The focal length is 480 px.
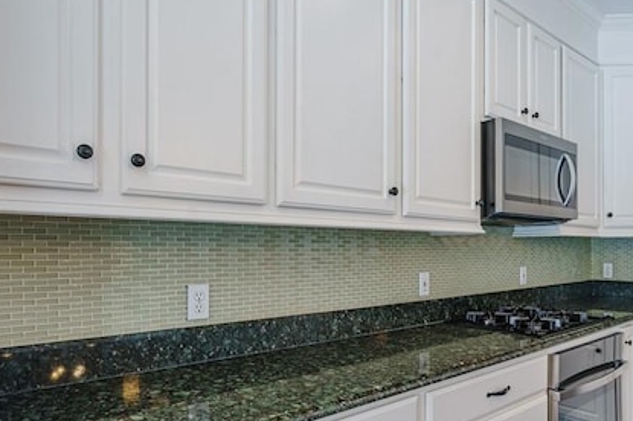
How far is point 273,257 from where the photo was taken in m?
1.70

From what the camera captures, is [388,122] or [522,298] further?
[522,298]

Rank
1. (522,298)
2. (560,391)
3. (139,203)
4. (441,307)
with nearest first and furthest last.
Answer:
(139,203), (560,391), (441,307), (522,298)

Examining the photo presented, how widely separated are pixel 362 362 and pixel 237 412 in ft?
1.70

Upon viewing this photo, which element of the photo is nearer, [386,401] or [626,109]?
[386,401]

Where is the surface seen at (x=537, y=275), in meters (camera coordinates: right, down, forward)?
(1.38, 0.40, 2.79)

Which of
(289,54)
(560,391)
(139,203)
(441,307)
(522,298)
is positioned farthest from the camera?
(522,298)

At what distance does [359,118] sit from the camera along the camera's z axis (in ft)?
5.08

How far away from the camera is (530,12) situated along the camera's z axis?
7.28 feet

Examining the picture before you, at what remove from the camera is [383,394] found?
3.91ft

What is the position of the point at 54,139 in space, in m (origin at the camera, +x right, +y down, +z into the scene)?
(-0.53, -0.14, 1.08)

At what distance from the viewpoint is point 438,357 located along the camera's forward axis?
1491 millimetres

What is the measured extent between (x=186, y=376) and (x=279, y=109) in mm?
791

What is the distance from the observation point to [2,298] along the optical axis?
1274 mm

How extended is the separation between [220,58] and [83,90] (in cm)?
33

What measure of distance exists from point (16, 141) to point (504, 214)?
1620 millimetres

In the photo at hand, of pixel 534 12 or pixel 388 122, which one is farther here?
pixel 534 12

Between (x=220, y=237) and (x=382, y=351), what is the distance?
67cm

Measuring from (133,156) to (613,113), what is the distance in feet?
9.10

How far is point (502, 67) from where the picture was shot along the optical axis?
6.70 ft

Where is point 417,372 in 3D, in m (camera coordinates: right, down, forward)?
(0.29, 0.47, 1.33)

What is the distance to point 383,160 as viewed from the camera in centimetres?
160

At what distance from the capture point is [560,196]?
7.25ft
